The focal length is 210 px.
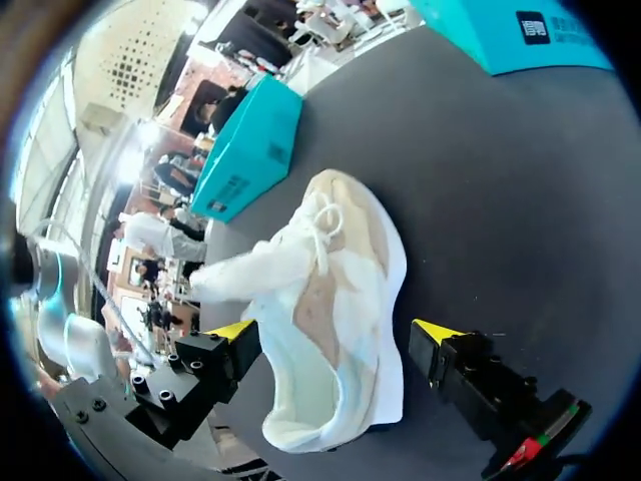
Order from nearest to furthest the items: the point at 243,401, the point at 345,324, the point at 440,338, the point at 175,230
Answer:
the point at 440,338 → the point at 345,324 → the point at 243,401 → the point at 175,230

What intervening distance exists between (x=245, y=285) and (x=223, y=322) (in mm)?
487

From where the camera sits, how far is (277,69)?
11.472 feet

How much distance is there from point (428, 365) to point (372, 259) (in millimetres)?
106

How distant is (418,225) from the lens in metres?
0.203

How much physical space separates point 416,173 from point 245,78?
5.007 meters

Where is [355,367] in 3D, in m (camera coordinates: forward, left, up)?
(0.130, -0.014, -0.085)

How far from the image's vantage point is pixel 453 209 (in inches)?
7.06

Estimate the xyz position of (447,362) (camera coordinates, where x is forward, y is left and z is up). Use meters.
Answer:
(0.067, -0.045, -0.046)

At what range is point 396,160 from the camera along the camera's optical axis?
239 millimetres

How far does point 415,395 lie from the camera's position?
0.510 feet

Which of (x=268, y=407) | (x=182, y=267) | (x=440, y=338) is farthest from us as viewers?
(x=182, y=267)

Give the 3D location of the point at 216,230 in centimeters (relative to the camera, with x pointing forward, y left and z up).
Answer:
(71.9, 45.4, 6.0)

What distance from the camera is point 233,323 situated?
44.1 cm

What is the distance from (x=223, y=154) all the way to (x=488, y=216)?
16.66 inches

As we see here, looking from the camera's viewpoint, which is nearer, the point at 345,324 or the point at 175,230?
the point at 345,324

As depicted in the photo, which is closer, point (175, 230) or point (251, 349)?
point (251, 349)

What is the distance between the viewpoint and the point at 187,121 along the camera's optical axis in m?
3.841

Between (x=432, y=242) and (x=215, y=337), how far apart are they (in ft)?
0.622

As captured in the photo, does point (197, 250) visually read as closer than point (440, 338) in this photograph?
No

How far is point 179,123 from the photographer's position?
3844 mm

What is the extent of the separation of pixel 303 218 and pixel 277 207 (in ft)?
0.832

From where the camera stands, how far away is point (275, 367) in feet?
0.516
